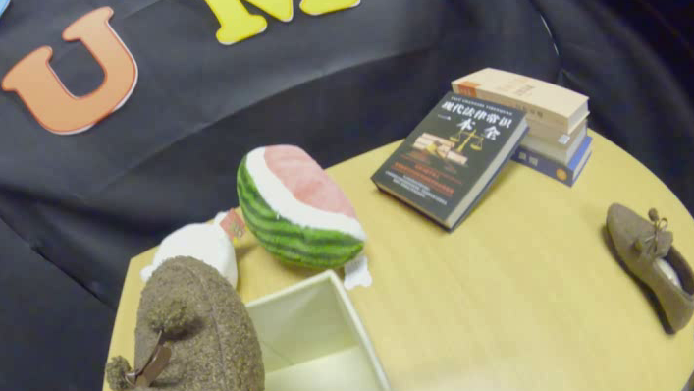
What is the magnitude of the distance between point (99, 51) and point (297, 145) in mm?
534

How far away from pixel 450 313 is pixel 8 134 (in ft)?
3.28

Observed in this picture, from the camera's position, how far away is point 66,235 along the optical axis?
23.46 inches

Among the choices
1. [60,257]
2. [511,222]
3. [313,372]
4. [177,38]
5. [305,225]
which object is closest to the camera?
[313,372]

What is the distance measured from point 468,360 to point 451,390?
0.142 ft

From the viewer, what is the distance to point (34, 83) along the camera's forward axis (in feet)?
1.36

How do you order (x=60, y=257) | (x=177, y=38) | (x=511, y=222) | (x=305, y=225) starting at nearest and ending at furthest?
(x=305, y=225)
(x=511, y=222)
(x=177, y=38)
(x=60, y=257)

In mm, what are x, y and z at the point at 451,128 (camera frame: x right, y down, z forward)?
(190, -142, 530)

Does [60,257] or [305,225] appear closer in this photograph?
[305,225]

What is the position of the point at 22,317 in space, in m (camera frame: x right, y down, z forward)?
(-0.809, 0.313, 0.415)

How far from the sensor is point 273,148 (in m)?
0.52

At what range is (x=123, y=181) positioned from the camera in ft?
2.01

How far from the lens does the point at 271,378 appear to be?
0.979 feet

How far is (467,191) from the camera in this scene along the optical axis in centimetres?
44.6

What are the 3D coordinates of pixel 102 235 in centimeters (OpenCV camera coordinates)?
(-63.2, 9.2, 64.5)

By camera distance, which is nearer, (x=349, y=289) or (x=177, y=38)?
(x=349, y=289)

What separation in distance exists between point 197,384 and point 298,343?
7.64 inches

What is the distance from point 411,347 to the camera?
31.8cm

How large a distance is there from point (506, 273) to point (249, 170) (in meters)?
0.40

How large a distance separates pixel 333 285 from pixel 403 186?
31.7cm

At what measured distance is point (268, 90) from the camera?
648 millimetres

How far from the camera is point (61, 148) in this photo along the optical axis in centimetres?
51.2

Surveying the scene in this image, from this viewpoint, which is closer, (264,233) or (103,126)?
(264,233)
